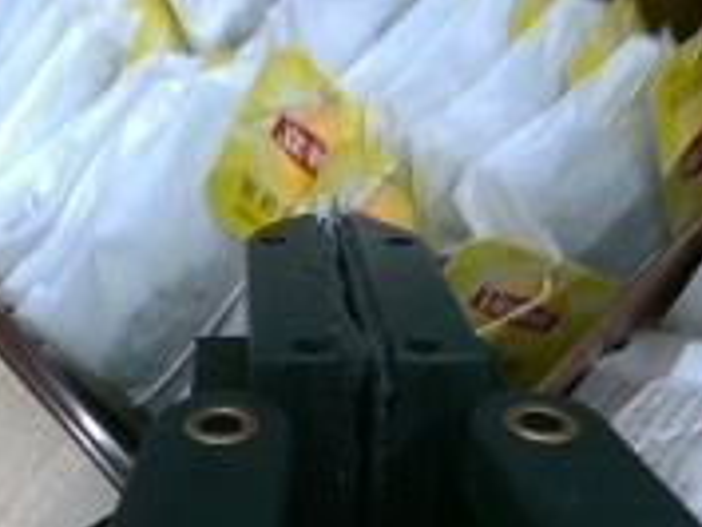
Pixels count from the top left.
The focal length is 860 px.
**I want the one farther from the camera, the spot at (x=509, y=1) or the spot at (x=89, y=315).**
spot at (x=509, y=1)

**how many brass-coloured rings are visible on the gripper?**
There are two brass-coloured rings.

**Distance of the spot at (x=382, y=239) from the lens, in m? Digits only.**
0.123

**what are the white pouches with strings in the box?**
They are tea bags.

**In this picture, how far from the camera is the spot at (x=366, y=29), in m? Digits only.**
0.153

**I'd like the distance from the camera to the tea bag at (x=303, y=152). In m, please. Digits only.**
0.138

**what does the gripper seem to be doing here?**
Picking up a tea bag

